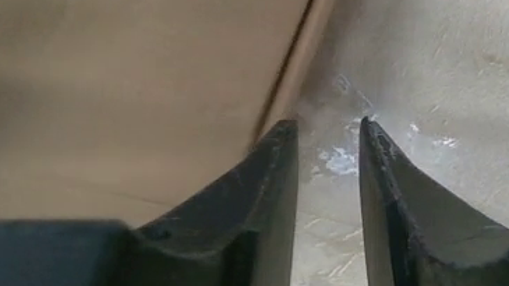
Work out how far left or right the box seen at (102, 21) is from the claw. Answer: left 6.2cm
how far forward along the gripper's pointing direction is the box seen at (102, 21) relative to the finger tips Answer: 2.4cm
